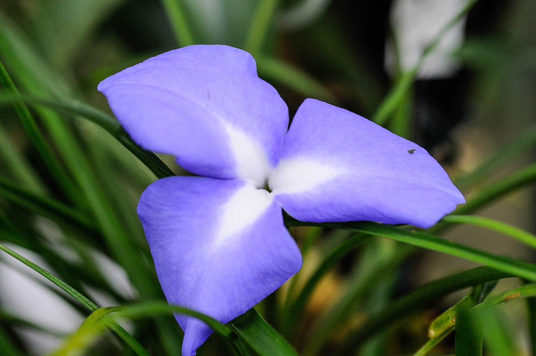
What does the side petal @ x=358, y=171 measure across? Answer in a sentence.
From the image, the width of the side petal @ x=358, y=171 is estimated at 0.6 inches.
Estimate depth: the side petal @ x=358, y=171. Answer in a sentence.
The image puts the side petal @ x=358, y=171 at a depth of 2.8 inches.
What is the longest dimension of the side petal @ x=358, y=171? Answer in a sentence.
Physically, the side petal @ x=358, y=171 is about 1.2 inches in length.
